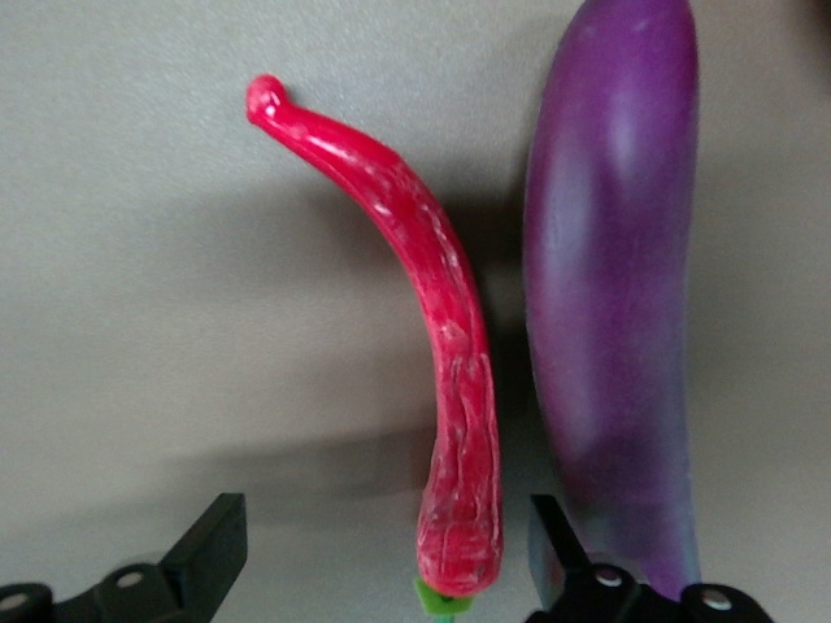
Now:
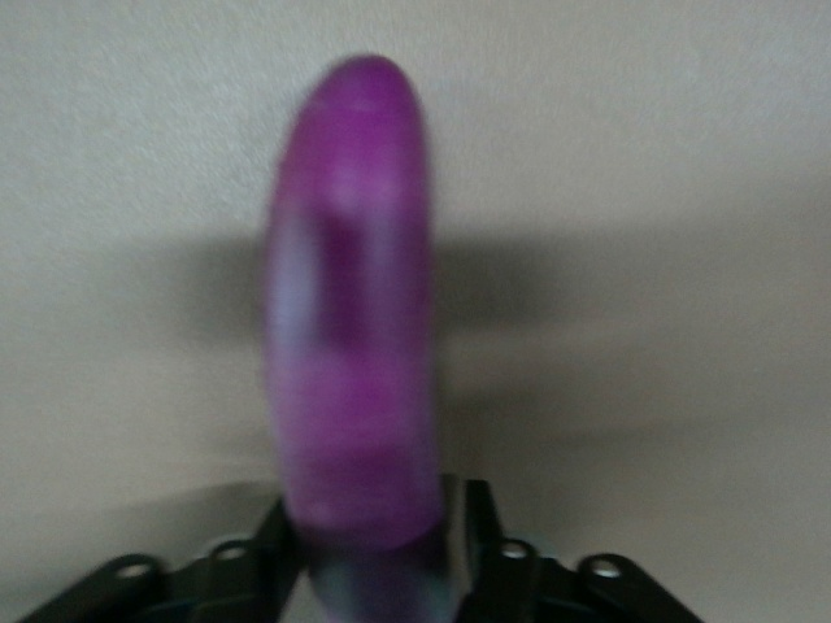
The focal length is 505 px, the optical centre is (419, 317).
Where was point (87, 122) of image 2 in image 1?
[359, 61]
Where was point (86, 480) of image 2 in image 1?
[357, 406]
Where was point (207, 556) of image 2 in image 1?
on the gripper
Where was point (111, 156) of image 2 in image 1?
[380, 93]
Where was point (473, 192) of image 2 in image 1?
[726, 96]
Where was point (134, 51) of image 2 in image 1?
out of view
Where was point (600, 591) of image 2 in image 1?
on the gripper
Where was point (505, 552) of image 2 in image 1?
on the gripper
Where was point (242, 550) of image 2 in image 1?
on the gripper
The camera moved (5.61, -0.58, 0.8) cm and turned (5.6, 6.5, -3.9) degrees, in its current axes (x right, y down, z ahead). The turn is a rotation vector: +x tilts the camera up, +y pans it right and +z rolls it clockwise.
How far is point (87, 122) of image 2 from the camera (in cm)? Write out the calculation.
Match in image 1: (359, 61)
Lens distortion: small
Corrected for the turn = (359, 61) rotated by (-5.6, -6.5, 3.9) degrees = (319, 111)
Parallax in x = 319 - 87 = 232 px
Pixels from centre = 319 - 419 = -100 px
Depth = (focal length · move right - pixels from centre · move ahead) / parallax = (505 · 5.61 - (-100) · 0.8) / 232 = (2833.05 - (-80)) / 232 = 2913.05 / 232 = 12.6 cm
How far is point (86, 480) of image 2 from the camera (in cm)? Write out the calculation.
Match in image 1: (357, 406)
Lens distortion: small
Corrected for the turn = (357, 406) rotated by (-5.6, -6.5, 3.9) degrees = (288, 454)
Parallax in x = 288 - 86 = 202 px
Pixels from centre = 288 - 419 = -131 px
Depth = (focal length · move right - pixels from centre · move ahead) / parallax = (505 · 5.61 - (-131) · 0.8) / 202 = (2833.05 - (-104.8)) / 202 = 2937.85 / 202 = 14.5 cm
